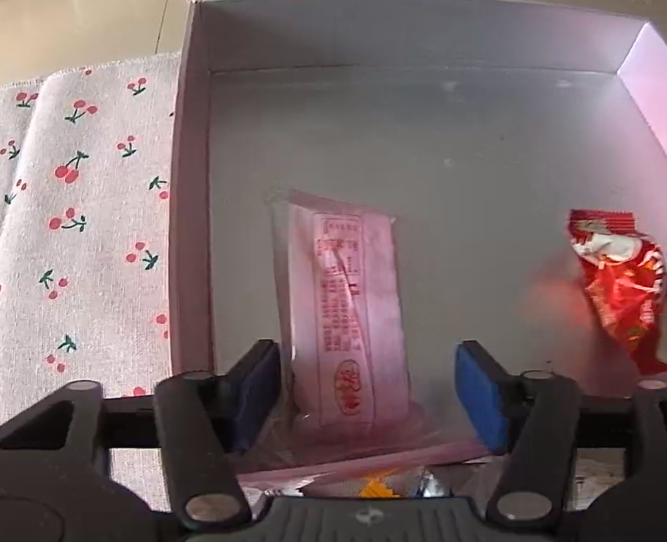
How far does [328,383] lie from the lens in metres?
0.147

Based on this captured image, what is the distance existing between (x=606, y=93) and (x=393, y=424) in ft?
0.778

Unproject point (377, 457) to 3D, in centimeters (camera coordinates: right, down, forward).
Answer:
(1.1, 4.7, 12.8)

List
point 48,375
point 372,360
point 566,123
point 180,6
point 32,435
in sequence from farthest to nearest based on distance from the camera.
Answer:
point 180,6 → point 566,123 → point 48,375 → point 372,360 → point 32,435

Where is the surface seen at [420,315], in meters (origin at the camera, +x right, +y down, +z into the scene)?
(0.032, 0.017, 0.192)

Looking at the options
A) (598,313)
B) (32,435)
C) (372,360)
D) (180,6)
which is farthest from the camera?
(180,6)

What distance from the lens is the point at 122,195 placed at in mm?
211

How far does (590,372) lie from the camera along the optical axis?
0.184 metres

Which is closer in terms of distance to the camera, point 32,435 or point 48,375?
point 32,435

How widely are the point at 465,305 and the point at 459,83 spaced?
0.412 feet

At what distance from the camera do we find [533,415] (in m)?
0.084

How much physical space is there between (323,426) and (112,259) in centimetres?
11.1

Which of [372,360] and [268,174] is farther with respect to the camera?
[268,174]

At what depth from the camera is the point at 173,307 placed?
0.140m

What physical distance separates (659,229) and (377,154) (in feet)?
0.472

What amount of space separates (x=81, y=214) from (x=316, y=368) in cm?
12.8

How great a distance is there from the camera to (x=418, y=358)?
0.184 m

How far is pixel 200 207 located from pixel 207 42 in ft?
0.290

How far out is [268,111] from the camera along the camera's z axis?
0.234 metres

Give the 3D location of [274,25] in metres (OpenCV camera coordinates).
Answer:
(-0.029, -0.112, 0.224)

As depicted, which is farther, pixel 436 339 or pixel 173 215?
pixel 436 339

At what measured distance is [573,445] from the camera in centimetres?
7.4

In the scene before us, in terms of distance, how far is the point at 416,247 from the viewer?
207mm
